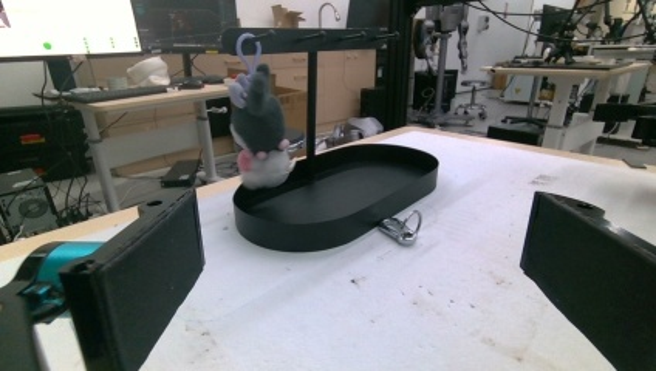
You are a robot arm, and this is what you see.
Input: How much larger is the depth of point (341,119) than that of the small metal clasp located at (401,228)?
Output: Close to 10.2 ft.
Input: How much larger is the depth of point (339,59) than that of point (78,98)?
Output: Close to 6.6 ft.
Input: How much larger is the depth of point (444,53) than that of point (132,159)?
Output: Close to 5.6 ft.
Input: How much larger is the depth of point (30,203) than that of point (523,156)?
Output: Close to 2.4 ft.
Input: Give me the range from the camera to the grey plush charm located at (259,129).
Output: The grey plush charm located at (259,129) sits about 1.1 ft away.
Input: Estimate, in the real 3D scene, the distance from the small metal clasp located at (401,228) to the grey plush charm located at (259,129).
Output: Straight line: 0.6 ft.
